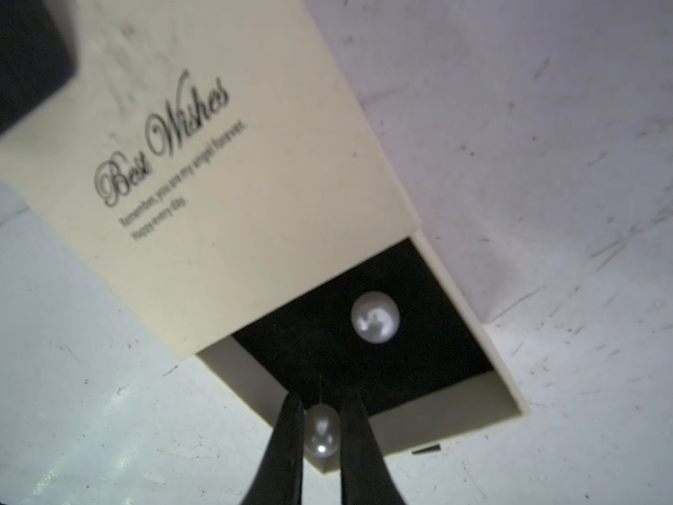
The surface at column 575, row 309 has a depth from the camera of 10.8 centimetres.
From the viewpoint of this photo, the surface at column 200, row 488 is 18.6 centimetres away.
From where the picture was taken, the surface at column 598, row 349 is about 11.4 centimetres away.
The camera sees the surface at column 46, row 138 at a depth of 5.8 centimetres.
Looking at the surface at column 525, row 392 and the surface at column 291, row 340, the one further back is the surface at column 525, row 392.
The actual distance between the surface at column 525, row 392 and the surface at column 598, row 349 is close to 3.1 centimetres.
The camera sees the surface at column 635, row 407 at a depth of 12.5 centimetres.
